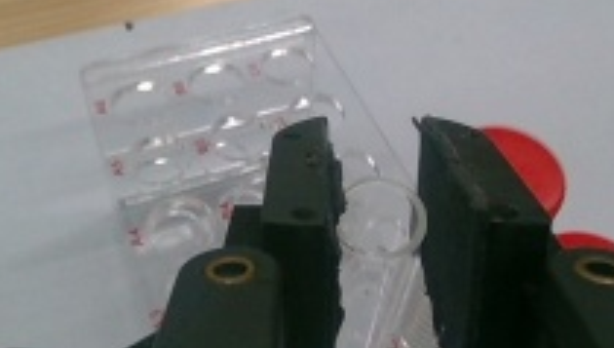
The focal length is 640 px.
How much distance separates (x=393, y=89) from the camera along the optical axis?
0.299 meters

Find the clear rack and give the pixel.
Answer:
[194, 100]

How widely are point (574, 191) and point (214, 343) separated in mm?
235

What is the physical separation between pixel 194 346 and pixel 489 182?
0.150 ft

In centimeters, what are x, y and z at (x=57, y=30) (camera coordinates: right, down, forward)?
(-13.9, -8.0, 35.1)

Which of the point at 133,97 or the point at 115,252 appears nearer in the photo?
the point at 133,97

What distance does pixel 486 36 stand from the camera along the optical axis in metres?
0.324

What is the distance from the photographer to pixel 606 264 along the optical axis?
74 mm

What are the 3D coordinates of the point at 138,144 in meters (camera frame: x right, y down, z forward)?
(-0.048, -0.008, 0.183)

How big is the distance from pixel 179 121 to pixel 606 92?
21.4 cm

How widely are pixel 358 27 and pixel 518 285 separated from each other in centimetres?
26.2

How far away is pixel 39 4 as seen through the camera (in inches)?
14.38

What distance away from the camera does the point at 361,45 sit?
12.50 inches

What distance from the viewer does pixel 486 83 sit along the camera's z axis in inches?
11.93

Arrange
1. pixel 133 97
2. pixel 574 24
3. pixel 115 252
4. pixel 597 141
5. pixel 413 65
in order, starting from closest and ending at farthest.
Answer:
pixel 133 97
pixel 115 252
pixel 597 141
pixel 413 65
pixel 574 24

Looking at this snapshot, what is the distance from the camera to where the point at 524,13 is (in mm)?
338

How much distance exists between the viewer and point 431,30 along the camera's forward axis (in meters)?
0.325

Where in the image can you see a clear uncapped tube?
[378,235]

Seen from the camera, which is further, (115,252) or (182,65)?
(115,252)
